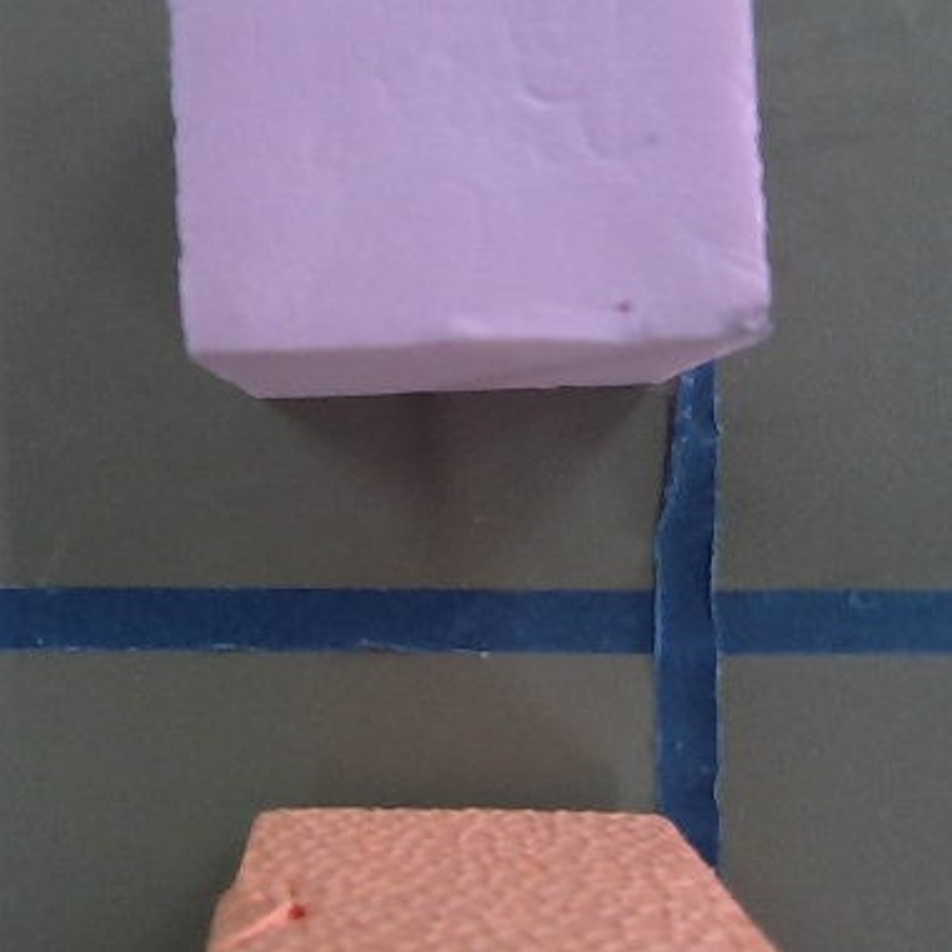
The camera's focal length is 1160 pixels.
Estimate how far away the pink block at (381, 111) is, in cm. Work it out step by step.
True span ~ 6.2 cm
Endpoints: (176, 119), (754, 97)
Apparent span = sqrt((754 - 176)**2 + (119 - 97)**2) = 578 px
Distance = focal length * true span / apparent span = 1160 * 6.2 / 578 = 12.4 cm
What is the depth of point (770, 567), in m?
0.180
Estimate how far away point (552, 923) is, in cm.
12.6
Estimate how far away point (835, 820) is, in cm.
17.8
